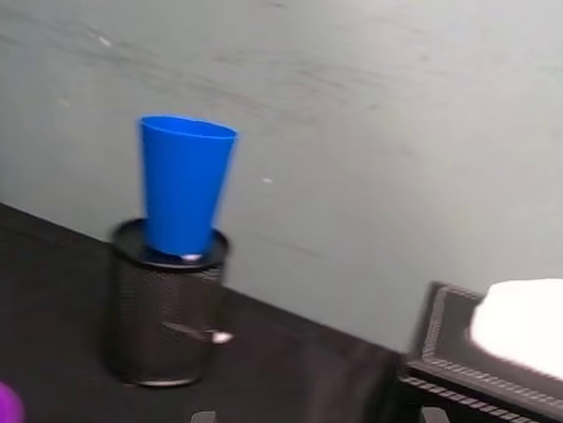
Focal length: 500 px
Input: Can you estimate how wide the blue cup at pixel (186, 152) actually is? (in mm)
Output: 47 millimetres
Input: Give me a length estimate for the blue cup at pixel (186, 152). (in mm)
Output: 95 millimetres
